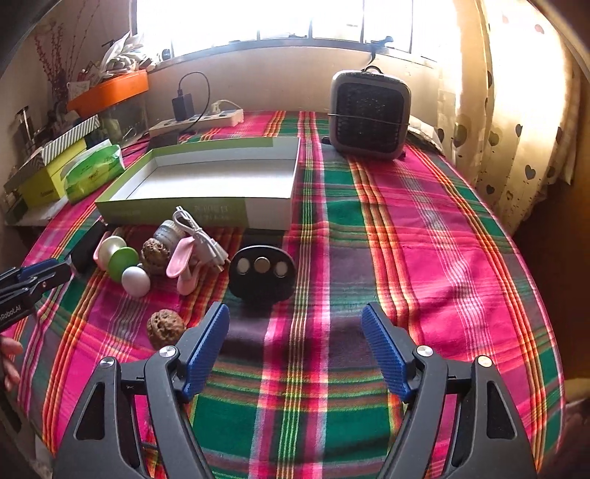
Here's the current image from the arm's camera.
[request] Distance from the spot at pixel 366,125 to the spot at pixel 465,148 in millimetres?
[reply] 255 millimetres
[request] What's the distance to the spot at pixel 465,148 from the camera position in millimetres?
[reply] 330 millimetres
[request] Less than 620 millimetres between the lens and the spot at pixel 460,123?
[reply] Yes
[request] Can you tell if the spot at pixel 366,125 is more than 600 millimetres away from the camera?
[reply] No
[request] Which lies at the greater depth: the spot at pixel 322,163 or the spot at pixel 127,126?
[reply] The spot at pixel 127,126
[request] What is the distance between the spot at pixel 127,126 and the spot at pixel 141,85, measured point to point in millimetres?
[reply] 137 millimetres
